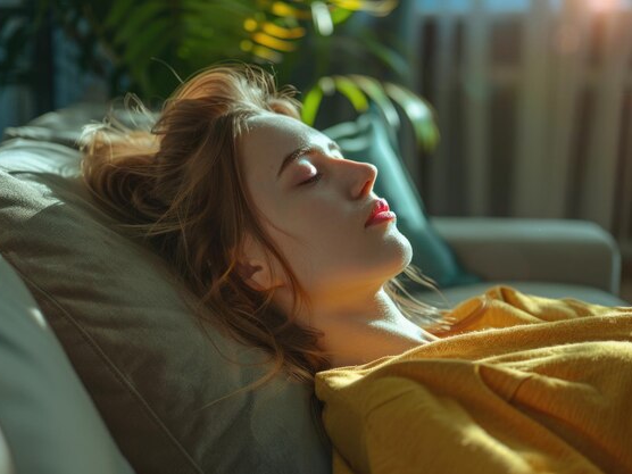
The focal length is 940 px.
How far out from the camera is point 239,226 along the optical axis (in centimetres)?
115

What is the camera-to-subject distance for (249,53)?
7.52 ft

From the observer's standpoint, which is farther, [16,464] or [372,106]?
[372,106]

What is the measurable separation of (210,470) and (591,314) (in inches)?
24.7

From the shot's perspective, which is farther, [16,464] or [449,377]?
[449,377]

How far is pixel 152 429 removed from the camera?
0.92 meters

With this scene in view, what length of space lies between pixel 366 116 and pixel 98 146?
3.03 feet

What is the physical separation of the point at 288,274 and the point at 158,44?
1.24 meters

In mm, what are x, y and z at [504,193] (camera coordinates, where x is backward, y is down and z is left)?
(-3380, -154, -673)

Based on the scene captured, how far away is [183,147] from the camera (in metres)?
1.22

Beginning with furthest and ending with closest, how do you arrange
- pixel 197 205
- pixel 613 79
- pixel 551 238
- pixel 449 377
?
pixel 613 79
pixel 551 238
pixel 197 205
pixel 449 377

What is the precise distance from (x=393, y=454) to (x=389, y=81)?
2.47m

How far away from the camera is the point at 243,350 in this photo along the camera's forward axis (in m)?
1.03

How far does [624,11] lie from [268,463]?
8.68ft

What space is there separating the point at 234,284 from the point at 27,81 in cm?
178

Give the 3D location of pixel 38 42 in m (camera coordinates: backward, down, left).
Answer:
(-2.81, -0.58, 0.83)

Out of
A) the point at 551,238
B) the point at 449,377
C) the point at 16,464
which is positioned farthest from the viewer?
the point at 551,238

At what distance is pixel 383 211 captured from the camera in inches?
45.7

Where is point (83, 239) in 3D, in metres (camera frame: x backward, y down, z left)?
(-0.99, 0.00, 0.25)

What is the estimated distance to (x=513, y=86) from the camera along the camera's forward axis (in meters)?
3.30

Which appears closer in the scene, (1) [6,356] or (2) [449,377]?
(1) [6,356]

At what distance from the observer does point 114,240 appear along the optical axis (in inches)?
41.1

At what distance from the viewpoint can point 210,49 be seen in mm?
2214
